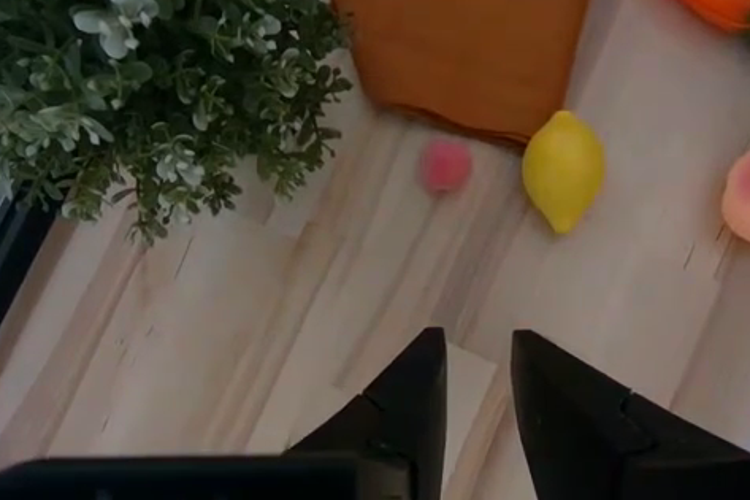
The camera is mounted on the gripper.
In the left-right direction, the small yellow plastic lemon is displaced from the claw by 5cm to the right.
For the fingers to line up with the potted plant, the hand should shift 11cm to the left.
The depth of the small yellow plastic lemon is 26cm.
The small pink ball lies ahead of the gripper tips, along the gripper axis, by 19cm.
For the fingertips to be even with the potted plant, the arm must advance 7cm.
Aligning the fingers with the potted plant, as seen in the wrist camera, takes a vertical move of 6cm up.
